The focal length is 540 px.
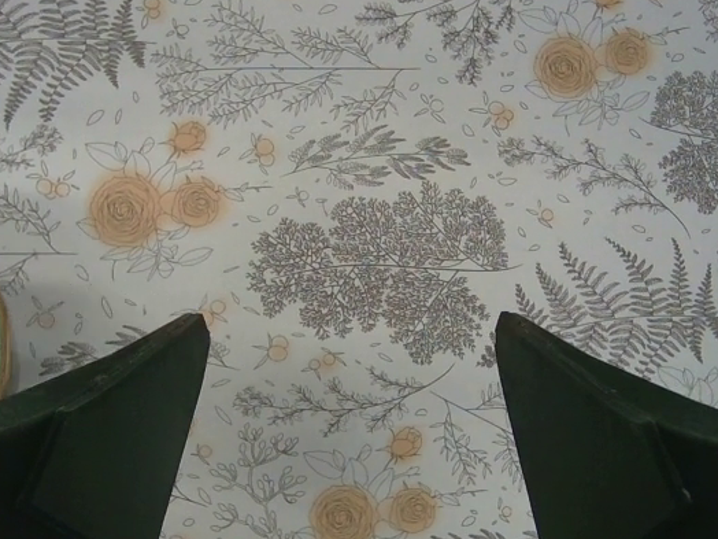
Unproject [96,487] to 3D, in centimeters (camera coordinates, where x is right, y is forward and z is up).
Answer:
(-4.3, 8.7, -3.5)

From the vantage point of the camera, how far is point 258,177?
31.7 cm

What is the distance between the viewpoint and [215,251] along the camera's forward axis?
0.31 metres

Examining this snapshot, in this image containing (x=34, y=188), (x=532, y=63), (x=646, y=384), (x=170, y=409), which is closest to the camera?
(x=646, y=384)

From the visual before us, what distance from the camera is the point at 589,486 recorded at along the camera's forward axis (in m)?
0.09

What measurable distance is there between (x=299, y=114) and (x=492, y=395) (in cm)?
20.4

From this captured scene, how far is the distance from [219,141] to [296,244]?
7.6 cm

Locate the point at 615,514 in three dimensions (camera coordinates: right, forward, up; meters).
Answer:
(0.039, 0.082, -0.037)

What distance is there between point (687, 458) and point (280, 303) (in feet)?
0.87

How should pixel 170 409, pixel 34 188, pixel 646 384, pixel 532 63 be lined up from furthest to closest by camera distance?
pixel 532 63
pixel 34 188
pixel 170 409
pixel 646 384

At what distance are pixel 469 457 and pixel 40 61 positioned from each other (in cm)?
34.5

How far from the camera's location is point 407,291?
322mm

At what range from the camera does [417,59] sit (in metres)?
0.32

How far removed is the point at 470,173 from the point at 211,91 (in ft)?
0.53

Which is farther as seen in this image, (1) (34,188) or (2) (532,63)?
(2) (532,63)

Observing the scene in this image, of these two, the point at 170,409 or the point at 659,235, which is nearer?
the point at 170,409

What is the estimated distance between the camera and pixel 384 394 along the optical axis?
320mm

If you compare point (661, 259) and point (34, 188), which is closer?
point (34, 188)

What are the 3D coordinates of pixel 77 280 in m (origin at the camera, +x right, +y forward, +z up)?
(-0.163, 0.309, -0.006)

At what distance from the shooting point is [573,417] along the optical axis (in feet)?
0.32

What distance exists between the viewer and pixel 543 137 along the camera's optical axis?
0.33 meters

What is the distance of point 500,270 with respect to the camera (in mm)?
325

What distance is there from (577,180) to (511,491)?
192 mm
